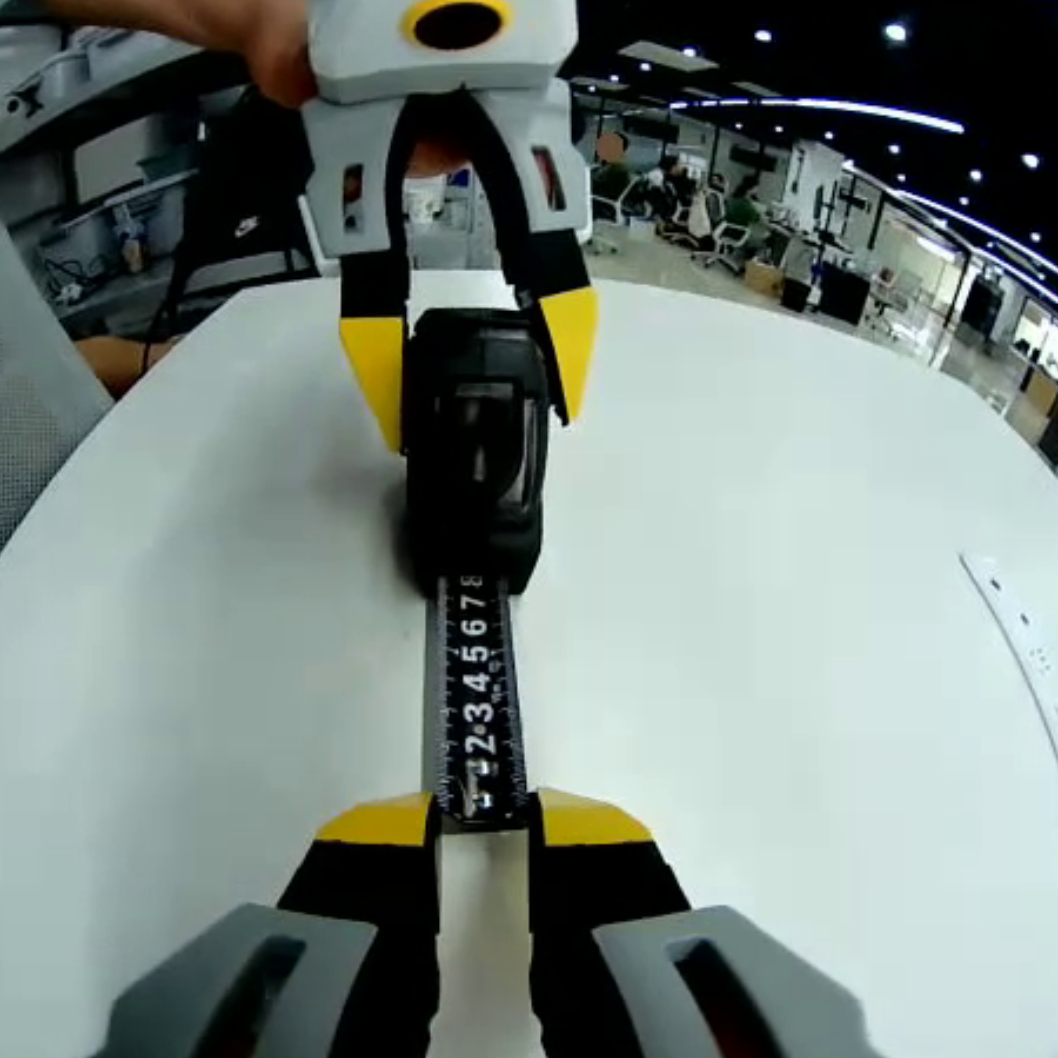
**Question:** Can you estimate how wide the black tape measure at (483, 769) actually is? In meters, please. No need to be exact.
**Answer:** Approximately 0.02 meters.

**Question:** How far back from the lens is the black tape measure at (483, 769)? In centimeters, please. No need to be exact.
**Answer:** 12 centimeters.

